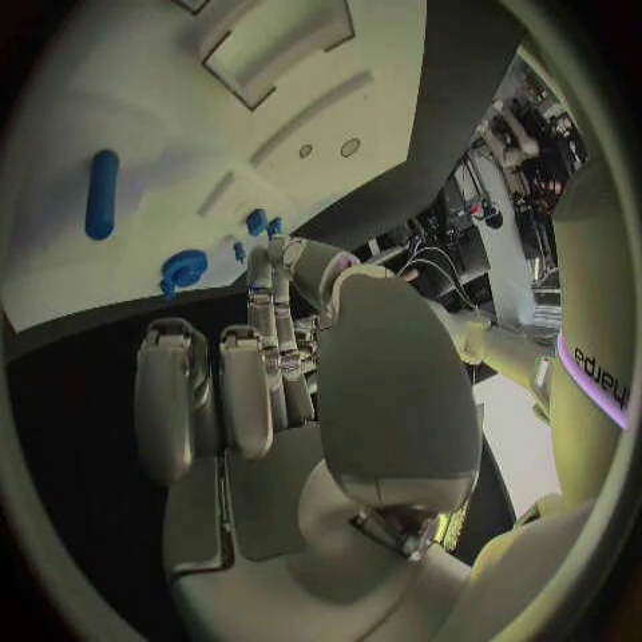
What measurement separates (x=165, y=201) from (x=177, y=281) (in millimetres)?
116

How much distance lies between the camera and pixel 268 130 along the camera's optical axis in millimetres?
103

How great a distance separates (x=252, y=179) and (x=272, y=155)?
2.8 centimetres

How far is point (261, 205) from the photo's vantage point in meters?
0.181

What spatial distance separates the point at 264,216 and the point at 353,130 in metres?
0.119

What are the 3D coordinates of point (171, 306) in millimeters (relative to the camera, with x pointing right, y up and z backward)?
(-296, 21, -300)

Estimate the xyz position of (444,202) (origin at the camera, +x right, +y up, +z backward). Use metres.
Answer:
(0.436, 0.319, -0.475)

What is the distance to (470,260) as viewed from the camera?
1.079 m

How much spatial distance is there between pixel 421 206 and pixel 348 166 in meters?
0.460

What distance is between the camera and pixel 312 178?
0.179 meters

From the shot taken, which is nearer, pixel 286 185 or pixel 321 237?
pixel 286 185

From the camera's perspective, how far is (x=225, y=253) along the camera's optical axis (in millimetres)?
244

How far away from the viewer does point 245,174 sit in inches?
5.21

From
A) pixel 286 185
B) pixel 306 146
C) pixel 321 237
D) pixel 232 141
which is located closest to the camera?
pixel 232 141

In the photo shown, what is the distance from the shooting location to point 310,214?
269 millimetres

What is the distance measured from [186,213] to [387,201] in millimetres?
372

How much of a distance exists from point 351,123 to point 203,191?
5.43 inches

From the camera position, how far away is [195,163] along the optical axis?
96mm

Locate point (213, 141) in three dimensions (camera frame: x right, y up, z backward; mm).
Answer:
(-71, 98, -89)

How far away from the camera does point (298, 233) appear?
12.22 inches

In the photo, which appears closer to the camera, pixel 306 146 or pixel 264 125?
pixel 264 125

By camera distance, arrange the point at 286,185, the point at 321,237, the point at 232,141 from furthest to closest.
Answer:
the point at 321,237 → the point at 286,185 → the point at 232,141
